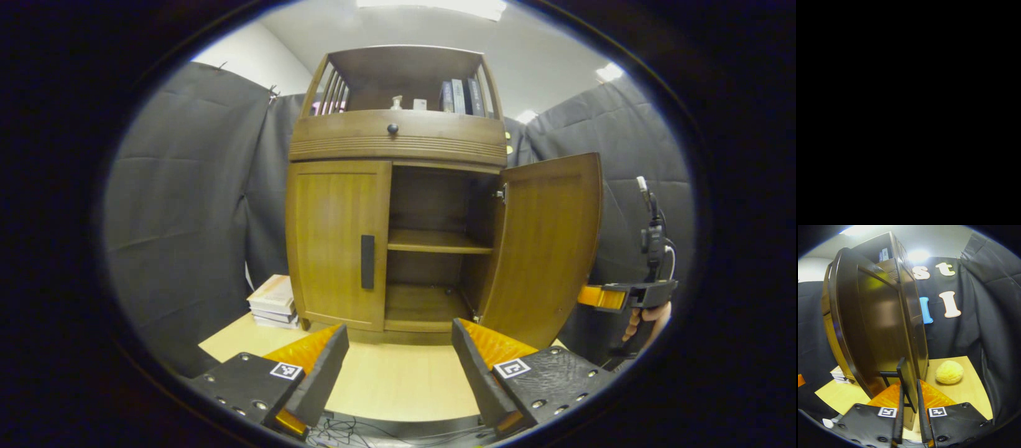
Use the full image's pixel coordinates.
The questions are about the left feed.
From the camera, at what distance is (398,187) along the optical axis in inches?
31.13

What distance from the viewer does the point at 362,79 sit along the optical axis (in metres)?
0.663

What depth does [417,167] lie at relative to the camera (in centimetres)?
46.4

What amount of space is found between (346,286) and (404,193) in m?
0.476

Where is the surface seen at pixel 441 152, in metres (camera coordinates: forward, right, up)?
(0.435, 0.104, 0.202)

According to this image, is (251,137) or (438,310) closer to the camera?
(438,310)

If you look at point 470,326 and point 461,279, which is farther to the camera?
point 461,279

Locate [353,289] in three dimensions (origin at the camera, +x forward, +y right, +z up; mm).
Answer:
(513, -121, -193)

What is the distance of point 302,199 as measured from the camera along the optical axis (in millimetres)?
476

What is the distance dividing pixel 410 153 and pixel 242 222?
1008 millimetres

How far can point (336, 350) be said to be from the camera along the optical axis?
0.109 metres

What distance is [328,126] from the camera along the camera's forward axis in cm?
44.7

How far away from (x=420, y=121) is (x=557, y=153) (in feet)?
3.114

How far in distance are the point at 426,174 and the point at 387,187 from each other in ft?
1.241

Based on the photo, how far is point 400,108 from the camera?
642mm

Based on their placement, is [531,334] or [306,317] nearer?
[531,334]

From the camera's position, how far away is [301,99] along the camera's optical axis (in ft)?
3.121
